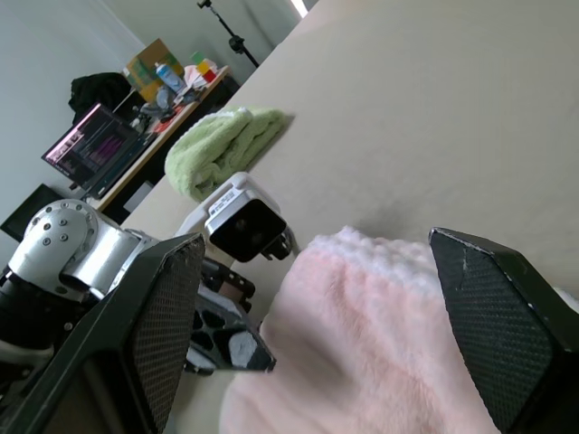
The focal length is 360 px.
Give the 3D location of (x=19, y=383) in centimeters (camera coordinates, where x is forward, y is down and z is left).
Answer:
(25.0, 12.0, 18.8)

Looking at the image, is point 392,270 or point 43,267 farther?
point 43,267

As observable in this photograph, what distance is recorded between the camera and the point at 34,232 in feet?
0.840

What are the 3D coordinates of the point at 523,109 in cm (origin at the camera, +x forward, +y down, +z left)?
(22.5, -6.7, -15.2)

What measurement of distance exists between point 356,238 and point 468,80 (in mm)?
173

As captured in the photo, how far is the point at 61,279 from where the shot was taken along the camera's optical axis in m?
0.250

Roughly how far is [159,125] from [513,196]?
5.426 ft

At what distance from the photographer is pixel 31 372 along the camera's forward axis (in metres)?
0.252

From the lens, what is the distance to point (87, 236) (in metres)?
0.255

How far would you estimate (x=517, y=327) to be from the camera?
0.066m

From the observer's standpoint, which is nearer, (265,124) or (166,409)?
(166,409)

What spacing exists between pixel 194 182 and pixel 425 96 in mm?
278

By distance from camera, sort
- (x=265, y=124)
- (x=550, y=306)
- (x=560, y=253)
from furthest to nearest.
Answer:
1. (x=265, y=124)
2. (x=560, y=253)
3. (x=550, y=306)

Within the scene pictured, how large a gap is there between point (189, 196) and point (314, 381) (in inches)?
12.72

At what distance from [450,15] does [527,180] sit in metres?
0.263

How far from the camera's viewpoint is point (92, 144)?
1634 millimetres

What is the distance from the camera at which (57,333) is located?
0.864 feet

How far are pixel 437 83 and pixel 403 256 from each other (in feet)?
0.649

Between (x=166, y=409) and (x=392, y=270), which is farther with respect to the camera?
(x=392, y=270)

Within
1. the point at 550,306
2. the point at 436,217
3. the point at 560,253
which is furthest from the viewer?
the point at 436,217

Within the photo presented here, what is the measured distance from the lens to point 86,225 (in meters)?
0.258

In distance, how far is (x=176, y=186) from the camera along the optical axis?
471mm

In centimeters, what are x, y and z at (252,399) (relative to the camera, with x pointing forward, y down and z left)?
(19.4, 10.1, 1.7)
